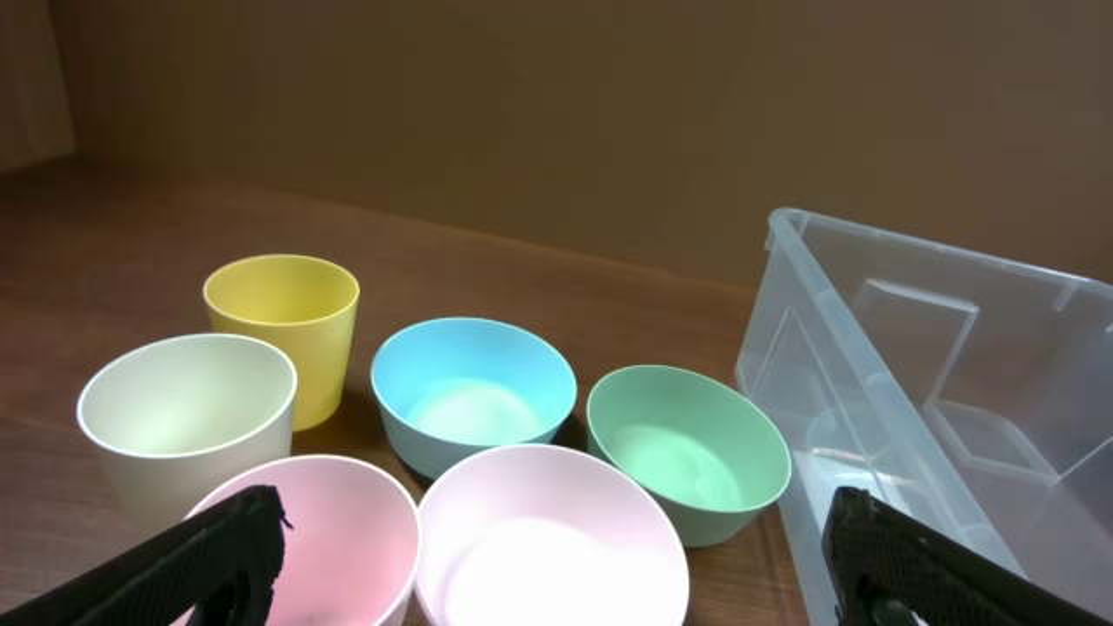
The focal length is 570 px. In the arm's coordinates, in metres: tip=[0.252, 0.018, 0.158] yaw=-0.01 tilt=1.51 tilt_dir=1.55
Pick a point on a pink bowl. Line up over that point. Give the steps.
Pink bowl: at (353, 539)
Spot straight below the gripper: below the picture
Gap right in the picture ~ -0.056 m
Gap up in the picture ~ 0.079 m
Picture right, in the arm's axes = (cos(yaw), sin(yaw)) = (cos(-0.01), sin(-0.01)) = (1.000, -0.010)
Picture up, in the arm's axes = (-sin(yaw), cos(yaw)) = (0.010, 1.000)
Move = gap right * picture right + gap up * picture up = -0.056 * (1.000, -0.010) + 0.079 * (0.010, 1.000) = (-0.055, 0.080) m
Target = tip + move = (0.252, 0.018) + (-0.055, 0.080) = (0.197, 0.098) m
Length of the move = sqrt((-0.055)**2 + 0.080**2) = 0.097 m
Lined up before the move (within 0.02 m)? 0.097 >= 0.02, so no
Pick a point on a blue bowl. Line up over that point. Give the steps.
Blue bowl: at (473, 381)
Spot straight below the gripper: below the picture
Gap right in the picture ~ -0.024 m
Gap up in the picture ~ 0.247 m
Picture right, in the arm's axes = (cos(yaw), sin(yaw)) = (cos(-0.01), sin(-0.01)) = (1.000, -0.010)
Picture up, in the arm's axes = (-sin(yaw), cos(yaw)) = (0.010, 1.000)
Move = gap right * picture right + gap up * picture up = -0.024 * (1.000, -0.010) + 0.247 * (0.010, 1.000) = (-0.022, 0.247) m
Target = tip + move = (0.252, 0.018) + (-0.022, 0.247) = (0.230, 0.265) m
Length of the move = sqrt((-0.022)**2 + 0.247**2) = 0.248 m
Lined up before the move (within 0.02 m)? 0.248 >= 0.02, so no
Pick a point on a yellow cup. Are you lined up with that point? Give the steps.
Yellow cup: at (280, 296)
Spot straight below the gripper: below the picture
Gap right in the picture ~ -0.144 m
Gap up in the picture ~ 0.229 m
Picture right, in the arm's axes = (cos(yaw), sin(yaw)) = (cos(-0.01), sin(-0.01)) = (1.000, -0.010)
Picture up, in the arm's axes = (-sin(yaw), cos(yaw)) = (0.010, 1.000)
Move = gap right * picture right + gap up * picture up = -0.144 * (1.000, -0.010) + 0.229 * (0.010, 1.000) = (-0.142, 0.230) m
Target = tip + move = (0.252, 0.018) + (-0.142, 0.230) = (0.110, 0.248) m
Length of the move = sqrt((-0.142)**2 + 0.230**2) = 0.270 m
Lined up (within 0.02 m)? 0.270 >= 0.02, so no
